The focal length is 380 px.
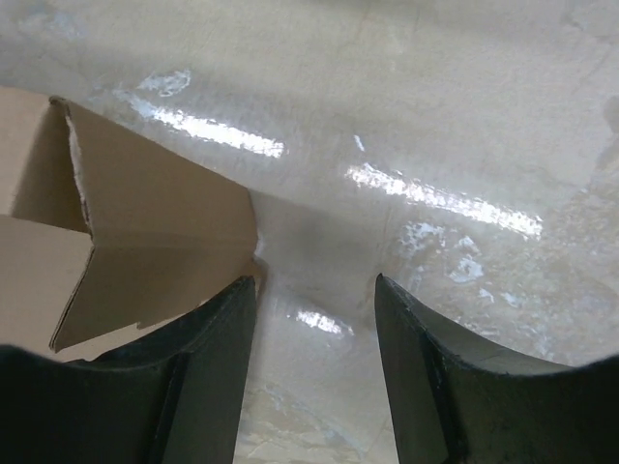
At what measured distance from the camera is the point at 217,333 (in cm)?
9.1

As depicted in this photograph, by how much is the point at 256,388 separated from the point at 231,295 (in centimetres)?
12.6

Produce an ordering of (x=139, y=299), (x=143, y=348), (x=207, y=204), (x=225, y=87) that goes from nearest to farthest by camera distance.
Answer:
(x=143, y=348)
(x=139, y=299)
(x=207, y=204)
(x=225, y=87)

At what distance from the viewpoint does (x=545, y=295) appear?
0.635 feet

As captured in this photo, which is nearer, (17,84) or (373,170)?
(373,170)

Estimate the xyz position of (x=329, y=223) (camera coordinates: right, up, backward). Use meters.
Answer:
(0.007, 0.008, -0.209)

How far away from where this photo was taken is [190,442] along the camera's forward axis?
7.4cm

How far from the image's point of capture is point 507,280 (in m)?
0.196

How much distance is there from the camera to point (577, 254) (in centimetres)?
19.0

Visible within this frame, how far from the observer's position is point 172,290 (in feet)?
0.450

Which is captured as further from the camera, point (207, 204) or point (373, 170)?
point (373, 170)

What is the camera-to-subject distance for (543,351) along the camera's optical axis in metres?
0.196

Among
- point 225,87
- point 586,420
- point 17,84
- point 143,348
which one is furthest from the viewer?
point 17,84

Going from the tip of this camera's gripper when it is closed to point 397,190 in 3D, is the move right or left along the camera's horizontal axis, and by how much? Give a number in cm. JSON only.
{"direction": "right", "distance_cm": 4.4}

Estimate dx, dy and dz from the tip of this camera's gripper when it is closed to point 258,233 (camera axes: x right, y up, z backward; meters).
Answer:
(-0.032, 0.020, -0.067)

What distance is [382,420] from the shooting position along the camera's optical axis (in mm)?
211

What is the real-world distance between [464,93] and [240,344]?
16.5cm

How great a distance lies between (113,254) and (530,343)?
0.650 feet

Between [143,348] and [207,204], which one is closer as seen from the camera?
[143,348]

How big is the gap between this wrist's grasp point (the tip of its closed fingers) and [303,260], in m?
0.064

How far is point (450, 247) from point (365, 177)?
0.058m

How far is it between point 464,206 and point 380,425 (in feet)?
0.424

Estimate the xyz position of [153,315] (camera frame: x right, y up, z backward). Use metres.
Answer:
(-0.056, -0.027, -0.130)

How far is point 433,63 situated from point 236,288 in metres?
0.155

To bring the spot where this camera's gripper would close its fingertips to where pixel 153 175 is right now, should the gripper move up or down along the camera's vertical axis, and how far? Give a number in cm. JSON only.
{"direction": "up", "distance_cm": 3.7}

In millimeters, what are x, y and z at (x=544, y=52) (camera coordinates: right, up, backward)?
(113, 92, -187)

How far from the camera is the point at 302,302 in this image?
215mm
